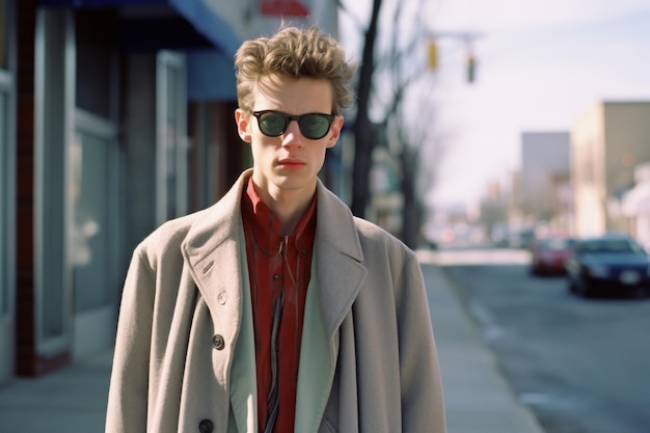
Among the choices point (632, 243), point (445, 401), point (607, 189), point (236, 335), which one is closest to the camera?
point (236, 335)

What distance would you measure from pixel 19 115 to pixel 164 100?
395 cm

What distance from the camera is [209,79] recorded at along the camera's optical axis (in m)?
13.5

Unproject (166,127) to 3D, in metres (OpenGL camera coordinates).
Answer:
(-2.30, 1.30, -12.55)

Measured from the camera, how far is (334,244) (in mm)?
2357

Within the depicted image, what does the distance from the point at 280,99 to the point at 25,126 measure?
22.4 ft

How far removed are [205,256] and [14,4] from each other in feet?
22.8

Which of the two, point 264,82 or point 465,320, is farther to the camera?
point 465,320

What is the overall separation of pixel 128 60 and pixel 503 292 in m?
13.7

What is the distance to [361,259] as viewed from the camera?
2.38m

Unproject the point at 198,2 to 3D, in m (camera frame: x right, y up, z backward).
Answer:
(-1.34, 2.27, -9.17)

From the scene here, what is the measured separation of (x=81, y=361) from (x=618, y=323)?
9532 mm

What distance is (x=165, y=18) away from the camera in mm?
10984

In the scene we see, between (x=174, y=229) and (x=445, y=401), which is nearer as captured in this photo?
(x=174, y=229)

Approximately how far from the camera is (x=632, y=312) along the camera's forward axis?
55.5 feet

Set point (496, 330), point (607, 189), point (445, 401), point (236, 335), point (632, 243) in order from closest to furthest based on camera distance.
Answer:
1. point (236, 335)
2. point (445, 401)
3. point (496, 330)
4. point (632, 243)
5. point (607, 189)

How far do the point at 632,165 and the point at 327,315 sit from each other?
63.0m

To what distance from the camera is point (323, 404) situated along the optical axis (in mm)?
2223

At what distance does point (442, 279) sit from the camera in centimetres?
2628

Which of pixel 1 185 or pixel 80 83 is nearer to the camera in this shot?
pixel 1 185

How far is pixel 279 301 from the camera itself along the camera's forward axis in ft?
7.53

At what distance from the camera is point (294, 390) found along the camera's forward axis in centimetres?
224

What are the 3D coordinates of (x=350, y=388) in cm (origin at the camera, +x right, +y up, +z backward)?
(7, -46, -229)
